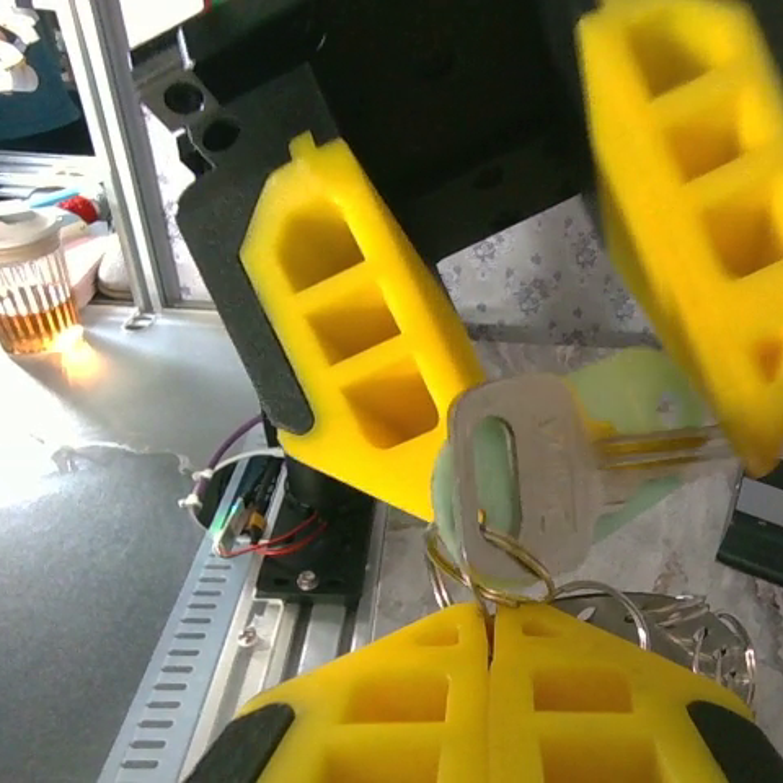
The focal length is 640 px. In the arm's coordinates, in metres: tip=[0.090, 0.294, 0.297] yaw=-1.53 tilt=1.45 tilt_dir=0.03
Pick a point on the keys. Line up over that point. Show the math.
Keys: at (514, 465)
Where the gripper would land: (489, 633)
Error right in the picture: about 0.001 m
Error up in the picture: about 0.001 m
Picture right, in the arm's axes = (cos(yaw), sin(yaw)) = (cos(-1.53), sin(-1.53)) = (0.041, -0.999)
Picture up, in the arm's axes = (-sin(yaw), cos(yaw)) = (0.999, 0.041)
Move = error right * picture right + error up * picture up = 0.001 * (0.041, -0.999) + 0.001 * (0.999, 0.041) = (0.001, -0.001) m
New position = tip + move = (0.090, 0.294) + (0.001, -0.001) = (0.091, 0.293) m
Length of the move = sqrt(0.001^2 + (-0.001)^2) = 0.001 m
Already lined up (within 0.02 m)? 0.001 < 0.02, so yes
